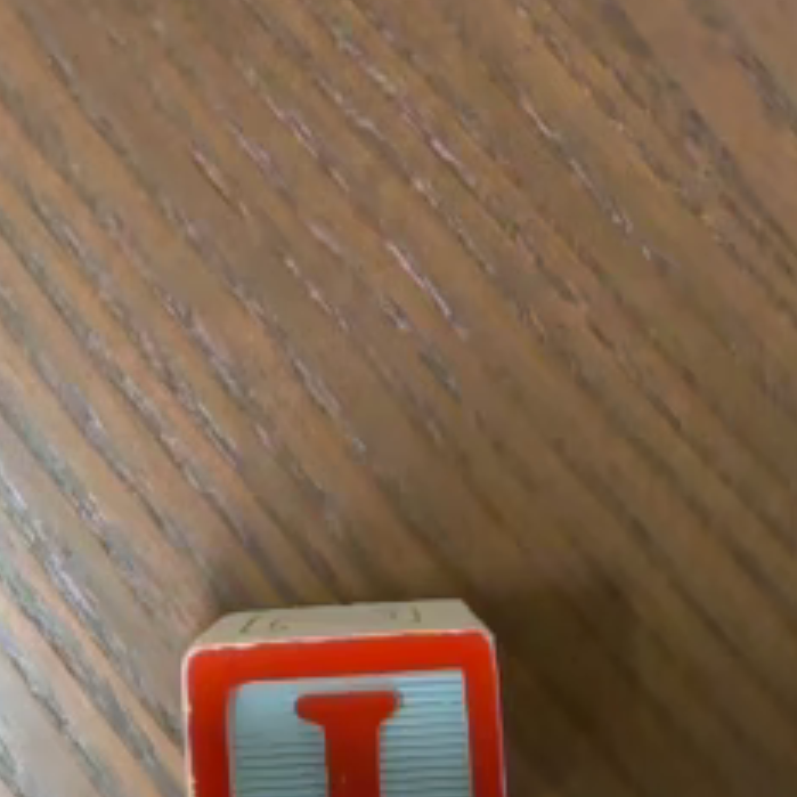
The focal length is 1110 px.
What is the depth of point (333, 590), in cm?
13.5
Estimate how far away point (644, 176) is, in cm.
13.9
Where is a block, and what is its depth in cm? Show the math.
Position in the image: (340, 692)
Endpoints: (188, 792), (499, 773)
Apparent size = √((499 - 188)² + (792 - 773)²) = 312 px
Physical size ≈ 2.8 cm
Distance = focal length × physical size / apparent size = 1110 × 2.8 / 312 = 10.0 cm
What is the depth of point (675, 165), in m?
0.139
